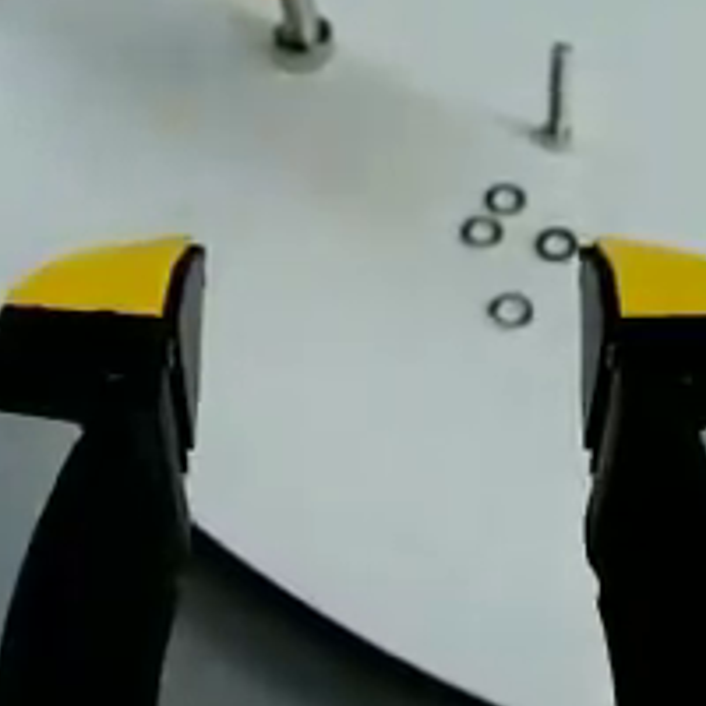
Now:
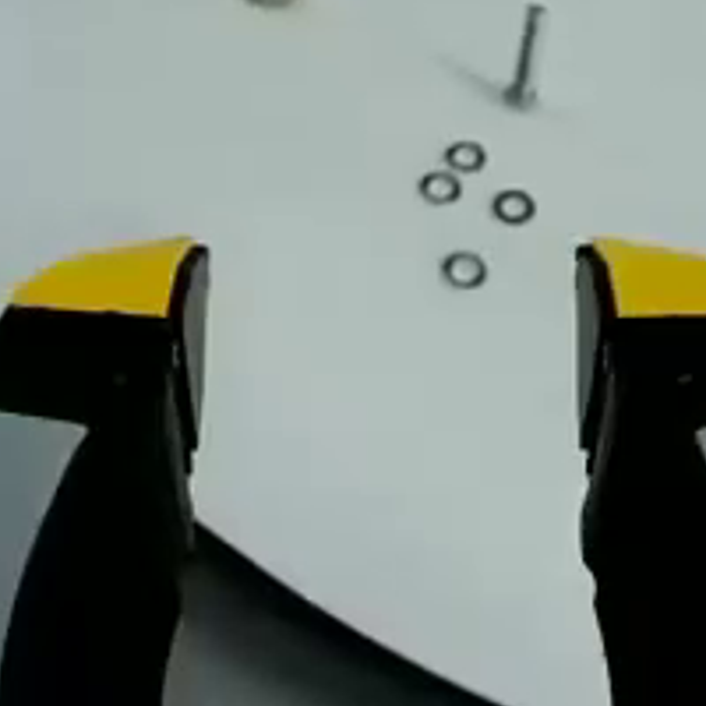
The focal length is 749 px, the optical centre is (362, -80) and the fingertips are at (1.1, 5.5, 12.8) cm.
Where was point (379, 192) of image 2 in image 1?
[416, 240]
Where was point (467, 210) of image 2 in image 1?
[509, 251]
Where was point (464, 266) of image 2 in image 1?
[509, 307]
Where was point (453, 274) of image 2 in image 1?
[498, 315]
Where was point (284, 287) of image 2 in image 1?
[326, 339]
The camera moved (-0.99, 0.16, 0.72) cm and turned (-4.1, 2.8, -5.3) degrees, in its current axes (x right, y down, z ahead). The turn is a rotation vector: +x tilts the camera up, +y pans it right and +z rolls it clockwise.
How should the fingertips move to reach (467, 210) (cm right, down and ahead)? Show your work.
Same point in image 1: (509, 251)
Lens distortion: too large to triangulate
Depth ~ 30.5 cm
Right of the camera ~ 4.5 cm
Down from the camera ~ 12.5 cm
Offset = (right, down, depth) - fingertips = (4.5, 12.5, 30.5) - (1.1, 5.5, 12.8) = (3.4, 7.0, 17.7) cm
Between the fingers? no
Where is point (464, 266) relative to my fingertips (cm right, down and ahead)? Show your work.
Same point in image 1: (509, 307)
Lens distortion: too large to triangulate
Depth ~ 28.1 cm
Right of the camera ~ 4.1 cm
Down from the camera ~ 14.2 cm
Offset = (right, down, depth) - fingertips = (4.1, 14.2, 28.1) - (1.1, 5.5, 12.8) = (3.0, 8.7, 15.3) cm
Between the fingers? no
